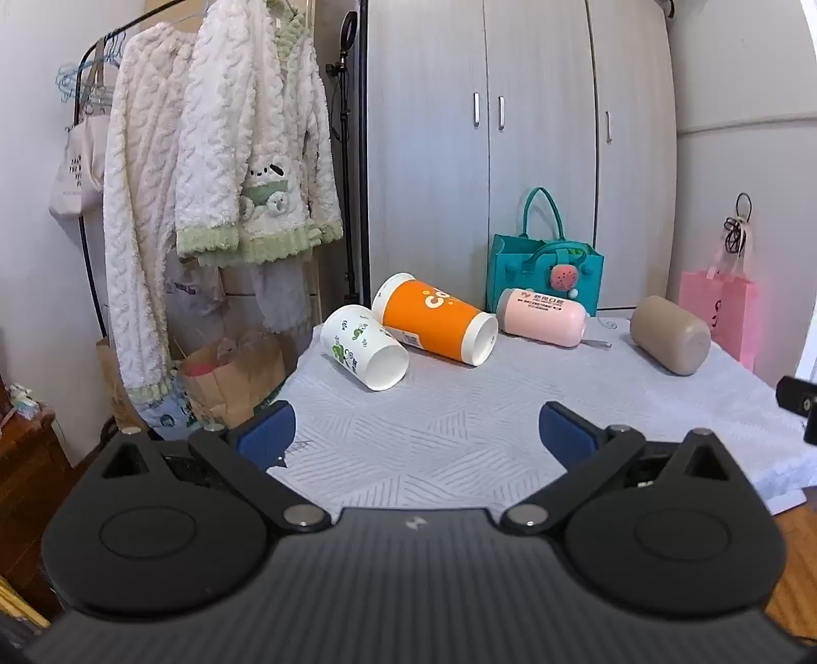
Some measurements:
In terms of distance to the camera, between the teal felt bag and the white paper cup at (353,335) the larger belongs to the teal felt bag.
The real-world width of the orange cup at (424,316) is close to 0.070m.
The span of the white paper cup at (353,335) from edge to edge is 0.057m.
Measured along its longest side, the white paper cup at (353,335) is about 0.102m.
